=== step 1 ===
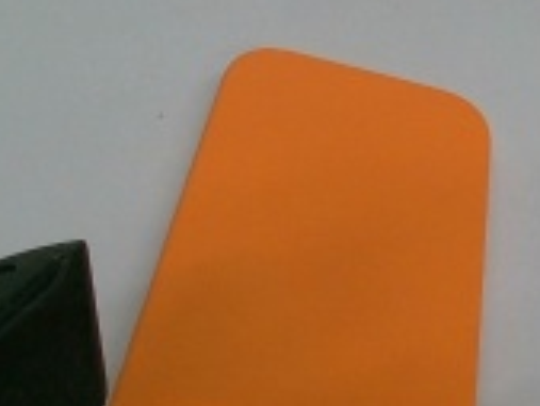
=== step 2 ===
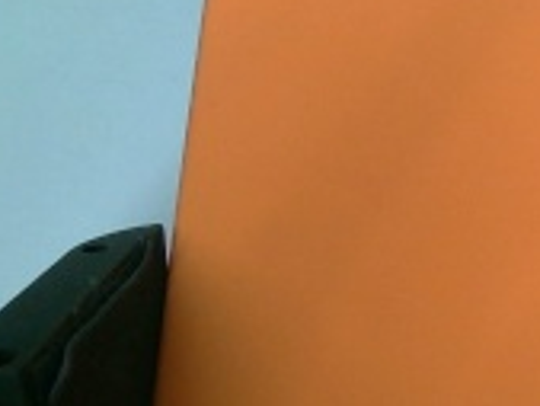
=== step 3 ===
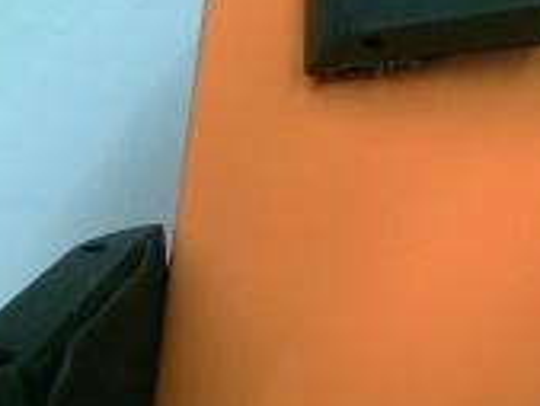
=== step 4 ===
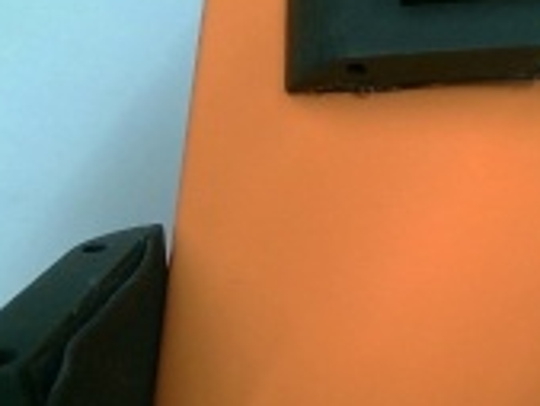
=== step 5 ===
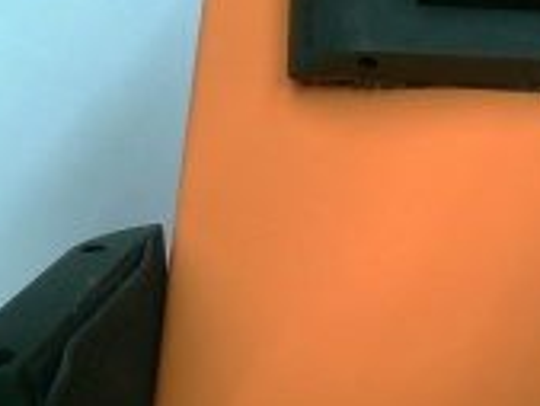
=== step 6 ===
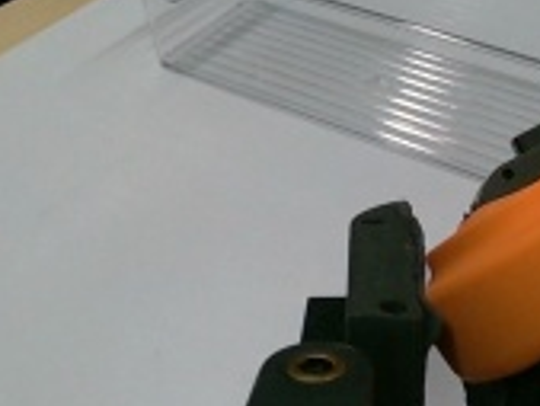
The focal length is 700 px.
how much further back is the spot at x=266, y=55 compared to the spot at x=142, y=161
By about 0.059 m.
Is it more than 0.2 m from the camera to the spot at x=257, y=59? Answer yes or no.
yes
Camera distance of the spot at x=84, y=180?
Estimated at 0.370 m.
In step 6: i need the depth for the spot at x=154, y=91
Its depth is about 0.423 m.
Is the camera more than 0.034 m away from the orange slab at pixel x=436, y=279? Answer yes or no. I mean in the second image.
yes
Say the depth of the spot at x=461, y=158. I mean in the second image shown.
Maybe 0.088 m.
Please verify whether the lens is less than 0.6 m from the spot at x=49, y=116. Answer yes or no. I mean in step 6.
yes
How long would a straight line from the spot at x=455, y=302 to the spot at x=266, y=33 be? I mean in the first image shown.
Around 0.104 m.
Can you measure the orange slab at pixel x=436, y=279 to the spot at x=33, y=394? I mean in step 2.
That's roughly 0.045 m.
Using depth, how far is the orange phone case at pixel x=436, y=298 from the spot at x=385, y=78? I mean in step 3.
Just about 0.031 m.
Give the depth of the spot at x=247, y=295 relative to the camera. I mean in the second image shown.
Depth: 0.086 m.
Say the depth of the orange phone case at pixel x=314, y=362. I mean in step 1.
I'd estimate 0.148 m.
